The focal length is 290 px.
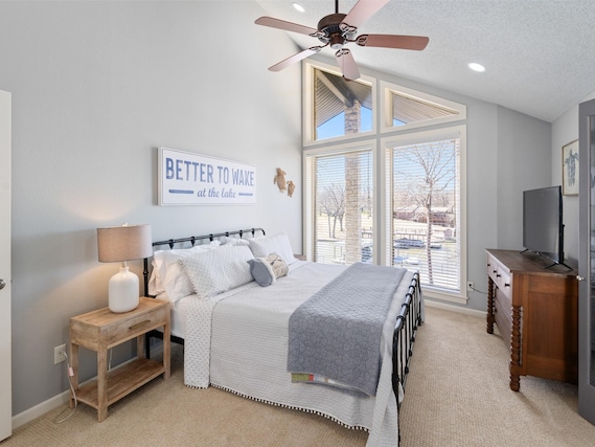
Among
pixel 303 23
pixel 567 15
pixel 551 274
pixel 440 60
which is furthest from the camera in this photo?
pixel 303 23

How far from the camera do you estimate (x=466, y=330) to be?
3359 mm

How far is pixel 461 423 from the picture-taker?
192 cm

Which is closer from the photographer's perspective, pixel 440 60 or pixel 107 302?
pixel 107 302

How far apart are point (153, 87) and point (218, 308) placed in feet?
7.00

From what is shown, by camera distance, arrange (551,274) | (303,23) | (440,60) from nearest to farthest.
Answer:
(551,274), (440,60), (303,23)

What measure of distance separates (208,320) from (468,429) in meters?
1.94

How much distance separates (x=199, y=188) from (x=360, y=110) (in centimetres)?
301

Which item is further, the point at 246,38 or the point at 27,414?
the point at 246,38

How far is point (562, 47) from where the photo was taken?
204cm

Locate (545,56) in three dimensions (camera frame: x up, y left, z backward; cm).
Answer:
(129, -191, -221)

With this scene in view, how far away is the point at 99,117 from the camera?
237 cm

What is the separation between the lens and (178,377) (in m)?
2.49

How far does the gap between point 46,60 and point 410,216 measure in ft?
14.0

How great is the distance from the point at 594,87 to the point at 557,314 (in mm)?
1895

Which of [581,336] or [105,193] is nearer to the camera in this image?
[581,336]

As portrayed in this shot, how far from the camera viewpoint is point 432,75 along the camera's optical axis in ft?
11.7

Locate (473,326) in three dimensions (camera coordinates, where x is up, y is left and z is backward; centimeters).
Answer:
(-123, -211, -347)

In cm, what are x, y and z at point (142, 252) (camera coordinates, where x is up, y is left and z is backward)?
(-23, 118, -226)

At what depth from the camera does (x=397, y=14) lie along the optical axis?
100 inches

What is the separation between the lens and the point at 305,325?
1960 millimetres

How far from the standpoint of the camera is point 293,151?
16.5 feet

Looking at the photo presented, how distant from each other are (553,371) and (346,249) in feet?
10.2
